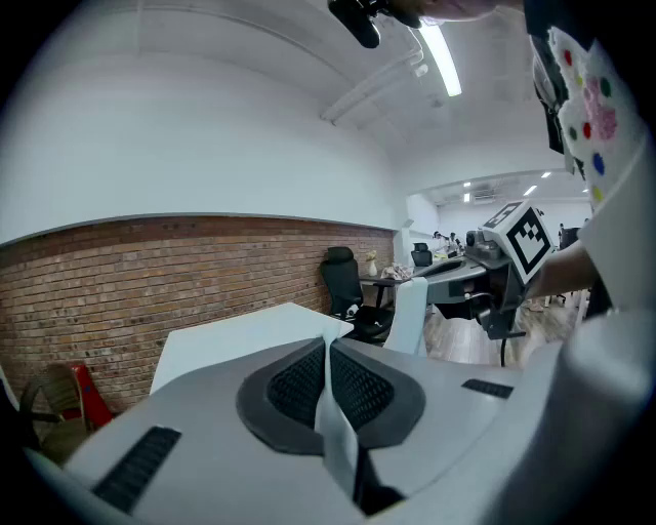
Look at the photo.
The photo places the table seen at 237,333 at a depth of 68 centimeters.
Along the camera's viewing axis, the spot at 360,336 is 123 centimeters out.
The spot at 278,193 lies at roughly 117 centimeters from the camera.
